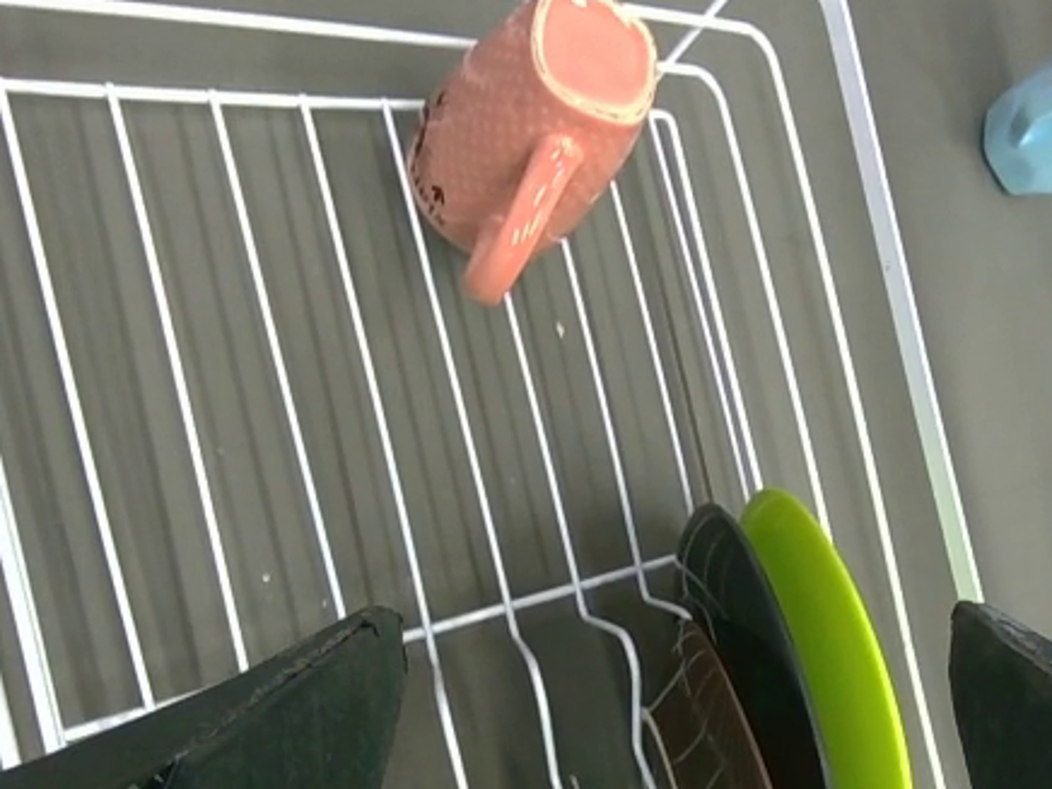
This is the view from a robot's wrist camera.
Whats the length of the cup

4.0 inches

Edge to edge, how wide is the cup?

2.4 inches

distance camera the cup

11.5 inches

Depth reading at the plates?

11.6 inches

